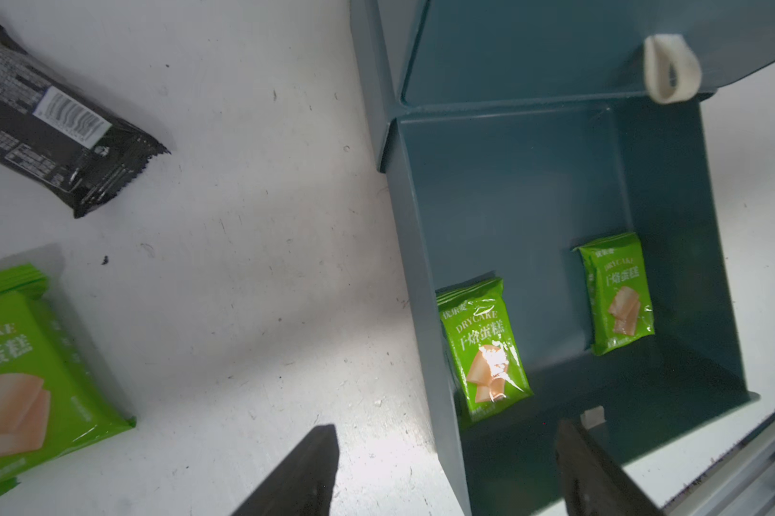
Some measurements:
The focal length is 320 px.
**How far in the gripper's pointing direction does the black packet @ (42, 113) lie beyond the fingertips (mm)?**
90

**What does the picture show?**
An open teal box holding two small green snack packets sits on a white surface, with a black packet and another green packet to the left and dark gripper fingers at the bottom edge.

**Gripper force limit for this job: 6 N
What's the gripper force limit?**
The gripper force limit is 6 N.

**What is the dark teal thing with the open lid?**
An open box

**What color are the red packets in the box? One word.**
Green

